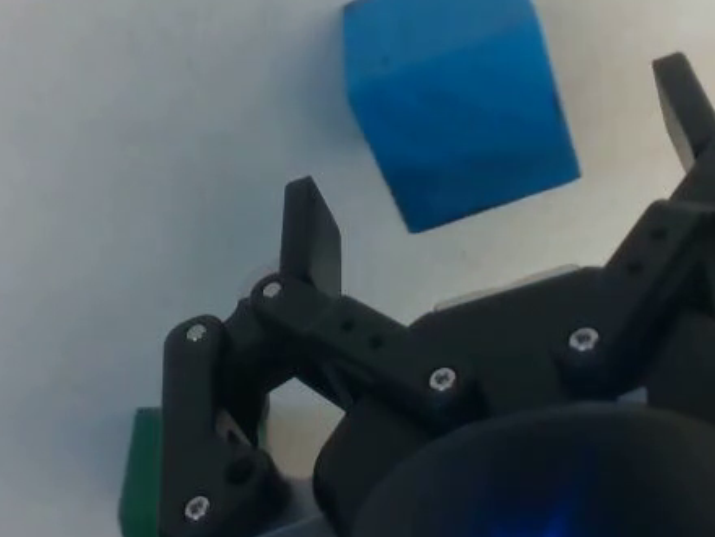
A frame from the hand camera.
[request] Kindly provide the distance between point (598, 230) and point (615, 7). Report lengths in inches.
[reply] 3.1 in
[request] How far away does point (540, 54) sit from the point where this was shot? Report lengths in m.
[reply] 0.232 m
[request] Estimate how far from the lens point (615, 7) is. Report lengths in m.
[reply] 0.282 m
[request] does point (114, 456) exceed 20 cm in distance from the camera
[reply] yes
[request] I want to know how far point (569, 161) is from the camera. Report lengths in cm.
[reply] 25.1 cm
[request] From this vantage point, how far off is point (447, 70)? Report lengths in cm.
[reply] 23.6 cm
